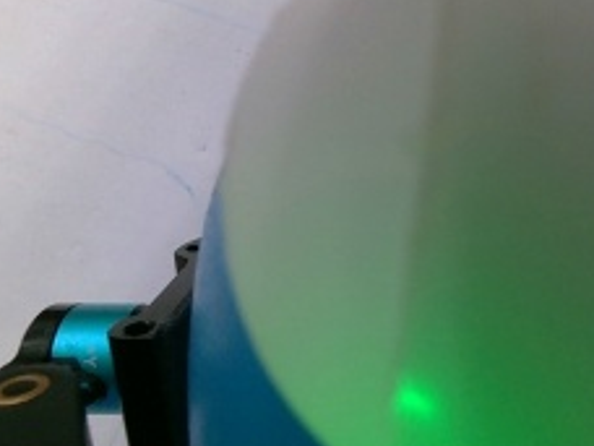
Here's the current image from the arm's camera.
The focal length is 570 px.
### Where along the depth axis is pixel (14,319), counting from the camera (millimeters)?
225

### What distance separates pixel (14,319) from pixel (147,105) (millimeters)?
97

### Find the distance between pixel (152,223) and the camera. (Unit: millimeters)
231

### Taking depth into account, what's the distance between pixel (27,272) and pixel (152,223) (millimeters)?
49

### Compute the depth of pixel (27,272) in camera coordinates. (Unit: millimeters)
231

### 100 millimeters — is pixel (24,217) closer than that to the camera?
no

